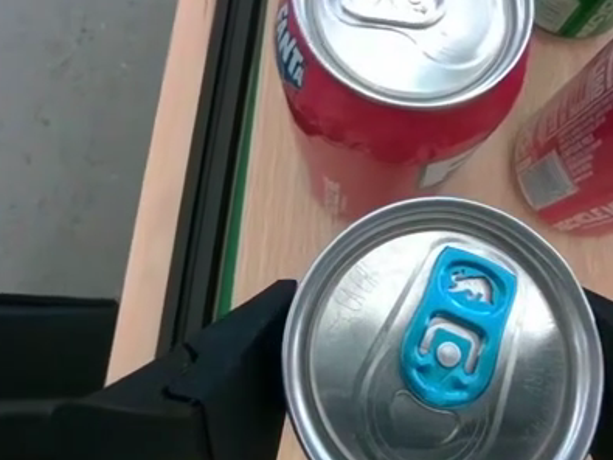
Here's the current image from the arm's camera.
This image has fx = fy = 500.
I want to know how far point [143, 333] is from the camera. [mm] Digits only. 250
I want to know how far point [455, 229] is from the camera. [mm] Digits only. 85
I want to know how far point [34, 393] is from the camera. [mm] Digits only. 621
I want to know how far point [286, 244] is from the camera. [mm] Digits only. 230
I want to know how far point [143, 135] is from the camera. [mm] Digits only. 1163
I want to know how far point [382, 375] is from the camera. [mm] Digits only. 79
